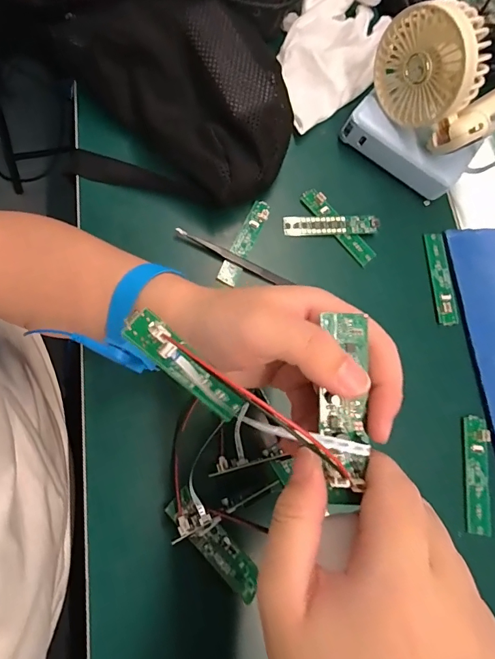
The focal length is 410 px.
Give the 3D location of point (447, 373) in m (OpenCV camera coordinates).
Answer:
(0.164, 0.033, 0.369)

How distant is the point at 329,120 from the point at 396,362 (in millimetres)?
300

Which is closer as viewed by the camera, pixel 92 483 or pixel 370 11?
pixel 92 483

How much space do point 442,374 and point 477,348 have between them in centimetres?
3.8

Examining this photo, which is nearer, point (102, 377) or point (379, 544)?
point (379, 544)

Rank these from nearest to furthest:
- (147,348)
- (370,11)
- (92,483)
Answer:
(147,348), (92,483), (370,11)

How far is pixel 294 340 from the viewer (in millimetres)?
181

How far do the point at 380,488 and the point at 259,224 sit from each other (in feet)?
0.795

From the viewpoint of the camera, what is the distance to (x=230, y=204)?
35.5 cm

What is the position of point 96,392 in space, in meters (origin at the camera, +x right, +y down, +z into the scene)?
(-0.120, 0.048, 0.315)

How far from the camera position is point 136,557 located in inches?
12.23

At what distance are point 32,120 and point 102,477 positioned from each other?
85.3 cm

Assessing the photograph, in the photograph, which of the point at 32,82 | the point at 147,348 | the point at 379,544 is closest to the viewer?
the point at 379,544

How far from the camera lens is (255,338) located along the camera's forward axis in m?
0.184

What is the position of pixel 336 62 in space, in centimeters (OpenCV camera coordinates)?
(8.7, -26.5, 38.5)

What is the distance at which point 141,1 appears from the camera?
0.307 m

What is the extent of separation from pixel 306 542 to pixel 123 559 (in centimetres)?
19.3

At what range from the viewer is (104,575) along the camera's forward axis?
12.02 inches

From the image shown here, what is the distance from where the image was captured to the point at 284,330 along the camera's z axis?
184 mm

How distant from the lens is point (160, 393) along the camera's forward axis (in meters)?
0.323

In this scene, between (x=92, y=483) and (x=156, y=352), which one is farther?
(x=92, y=483)

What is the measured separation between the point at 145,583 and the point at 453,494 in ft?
0.795

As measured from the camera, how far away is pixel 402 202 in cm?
39.8
